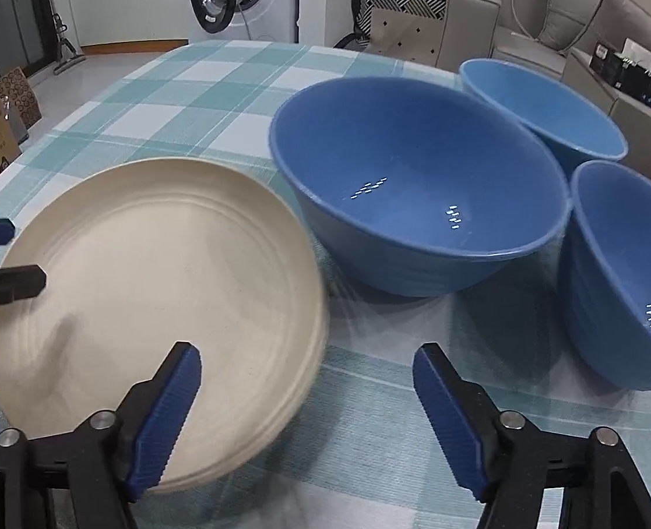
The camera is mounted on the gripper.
* **depth at point (412, 110):** 23.4 cm
* **Euclidean distance point (252, 7) to point (412, 110):** 157.5 cm
* **camera range to point (436, 186):** 24.6 cm
